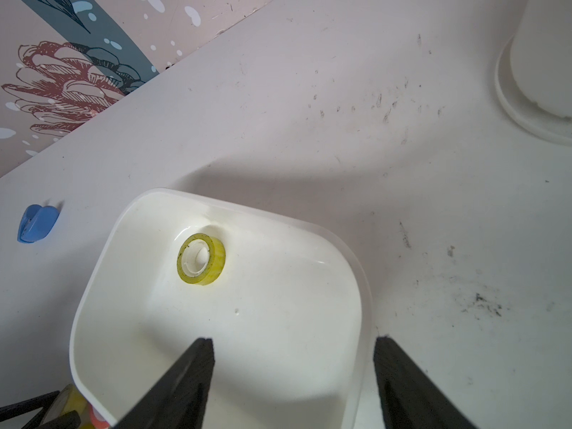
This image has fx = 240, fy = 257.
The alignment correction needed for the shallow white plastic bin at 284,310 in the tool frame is 0.7 cm to the left and 8.2 cm down.
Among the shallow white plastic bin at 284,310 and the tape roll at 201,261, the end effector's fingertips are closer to the shallow white plastic bin.
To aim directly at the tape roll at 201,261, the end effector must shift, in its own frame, down.
